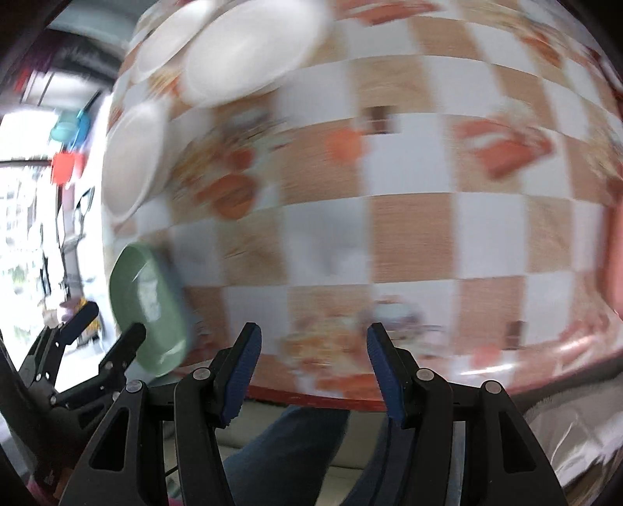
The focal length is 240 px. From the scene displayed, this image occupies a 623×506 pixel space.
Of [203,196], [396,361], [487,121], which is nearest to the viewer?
[396,361]

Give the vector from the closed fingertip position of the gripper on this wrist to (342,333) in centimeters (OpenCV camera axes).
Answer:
(1.8, 0.9, 2.9)

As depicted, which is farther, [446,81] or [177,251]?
[177,251]

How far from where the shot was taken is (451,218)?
12.6 centimetres

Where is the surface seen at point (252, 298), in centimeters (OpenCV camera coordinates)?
(-4.5, 2.3, 17.1)

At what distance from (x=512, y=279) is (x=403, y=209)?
0.298 ft

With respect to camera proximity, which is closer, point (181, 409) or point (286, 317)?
point (181, 409)

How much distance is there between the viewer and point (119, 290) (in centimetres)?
20.9

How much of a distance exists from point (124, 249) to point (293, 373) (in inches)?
7.96

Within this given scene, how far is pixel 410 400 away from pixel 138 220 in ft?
0.826

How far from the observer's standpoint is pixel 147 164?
16.8 centimetres

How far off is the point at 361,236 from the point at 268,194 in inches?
2.61

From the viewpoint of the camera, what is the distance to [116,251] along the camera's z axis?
0.675ft

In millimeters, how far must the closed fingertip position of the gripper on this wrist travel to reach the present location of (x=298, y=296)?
38

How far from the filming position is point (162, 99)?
0.157 m

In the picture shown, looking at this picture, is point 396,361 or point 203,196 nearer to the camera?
point 396,361

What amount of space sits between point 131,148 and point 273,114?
162 millimetres

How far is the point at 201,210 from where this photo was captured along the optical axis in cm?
16.8

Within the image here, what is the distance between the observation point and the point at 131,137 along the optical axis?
171mm

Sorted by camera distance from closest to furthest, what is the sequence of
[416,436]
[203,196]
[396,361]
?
[416,436] < [396,361] < [203,196]

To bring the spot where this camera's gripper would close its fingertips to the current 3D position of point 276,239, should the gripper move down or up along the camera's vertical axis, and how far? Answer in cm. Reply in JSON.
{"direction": "up", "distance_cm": 5.4}

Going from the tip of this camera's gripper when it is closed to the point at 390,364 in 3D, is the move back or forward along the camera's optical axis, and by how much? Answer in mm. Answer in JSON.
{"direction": "back", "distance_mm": 47}

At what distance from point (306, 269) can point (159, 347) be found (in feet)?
0.634

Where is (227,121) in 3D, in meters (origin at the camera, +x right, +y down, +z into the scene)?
(-0.065, -0.109, 0.151)

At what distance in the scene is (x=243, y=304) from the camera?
174mm

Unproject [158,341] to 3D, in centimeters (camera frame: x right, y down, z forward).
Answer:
(-16.8, 8.1, 21.3)

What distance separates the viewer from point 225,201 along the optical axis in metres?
0.163
